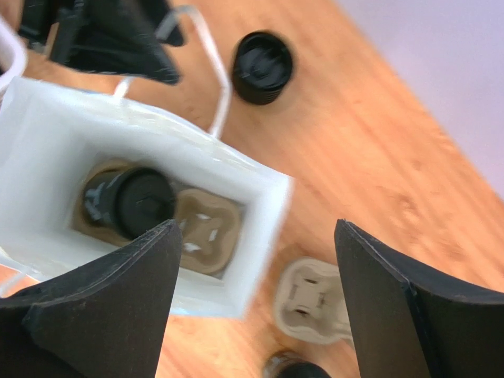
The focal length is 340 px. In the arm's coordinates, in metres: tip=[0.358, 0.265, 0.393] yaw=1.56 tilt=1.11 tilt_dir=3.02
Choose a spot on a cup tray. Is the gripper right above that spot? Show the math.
Cup tray: at (207, 230)
Spot straight below the gripper: (206, 251)
Gap right in the image: about 0.001 m
Gap up in the image: about 0.031 m
Image right, in the arm's axes = (cos(yaw), sin(yaw)) = (cos(1.56), sin(1.56)) = (0.011, 1.000)
Image up, in the arm's axes = (-sin(yaw), cos(yaw)) = (-1.000, 0.011)
Move = gap right * image right + gap up * image up = 0.001 * (0.011, 1.000) + 0.031 * (-1.000, 0.011) = (-0.031, 0.001) m
Goal = tip + move = (0.358, 0.265) + (-0.031, 0.001) = (0.327, 0.266) m
Length of the move = sqrt((-0.031)^2 + 0.001^2) = 0.031 m
Lined up (within 0.02 m)? 0.031 >= 0.02, so no
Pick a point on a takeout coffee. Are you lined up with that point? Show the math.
Takeout coffee: at (128, 200)
Spot straight below the gripper: (206, 251)
Gap right in the image: about -0.094 m
Gap up in the image: about 0.051 m
Image right, in the arm's axes = (cos(yaw), sin(yaw)) = (cos(1.56), sin(1.56)) = (0.011, 1.000)
Image up, in the arm's axes = (-sin(yaw), cos(yaw)) = (-1.000, 0.011)
Move = gap right * image right + gap up * image up = -0.094 * (0.011, 1.000) + 0.051 * (-1.000, 0.011) = (-0.052, -0.093) m
Goal = tip + move = (0.358, 0.265) + (-0.052, -0.093) = (0.306, 0.172) m
Length of the move = sqrt((-0.052)^2 + (-0.093)^2) = 0.107 m
Lined up (within 0.02 m)? 0.107 >= 0.02, so no
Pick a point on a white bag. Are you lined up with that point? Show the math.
White bag: at (29, 133)
Spot straight below the gripper: (206, 251)
Gap right in the image: about -0.160 m
Gap up in the image: about 0.087 m
Image right, in the arm's axes = (cos(yaw), sin(yaw)) = (cos(1.56), sin(1.56)) = (0.011, 1.000)
Image up, in the arm's axes = (-sin(yaw), cos(yaw)) = (-1.000, 0.011)
Move = gap right * image right + gap up * image up = -0.160 * (0.011, 1.000) + 0.087 * (-1.000, 0.011) = (-0.089, -0.159) m
Goal = tip + move = (0.358, 0.265) + (-0.089, -0.159) = (0.269, 0.106) m
Length of the move = sqrt((-0.089)^2 + (-0.159)^2) = 0.182 m
Lined up (within 0.02 m)? 0.182 >= 0.02, so no
